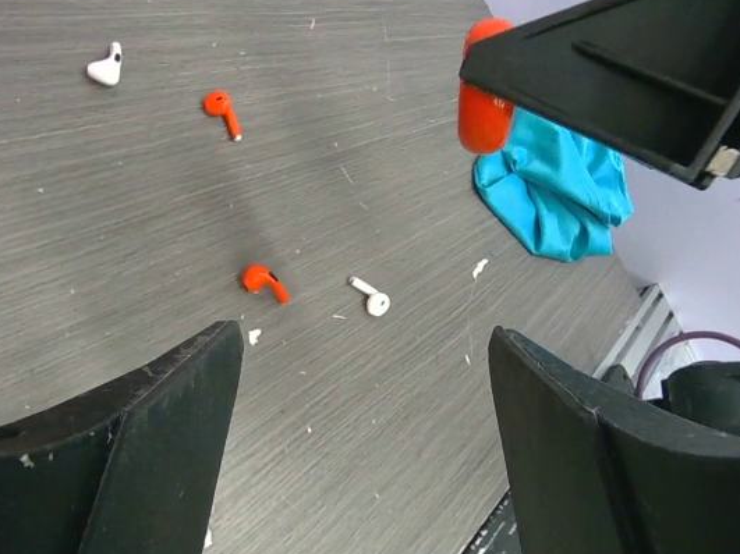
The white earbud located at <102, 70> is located 9.6 inches from the end effector's fingertips.
